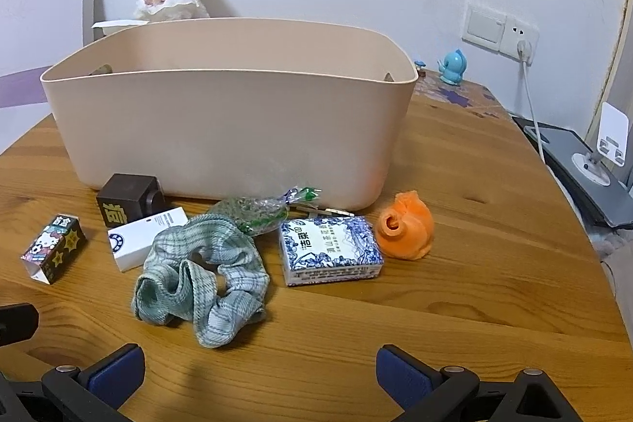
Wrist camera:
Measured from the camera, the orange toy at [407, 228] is 24 cm away.
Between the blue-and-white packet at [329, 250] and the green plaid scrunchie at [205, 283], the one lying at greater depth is the blue-and-white packet.
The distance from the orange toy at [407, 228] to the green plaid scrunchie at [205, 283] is 15 cm.
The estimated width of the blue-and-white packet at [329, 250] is 6 cm.
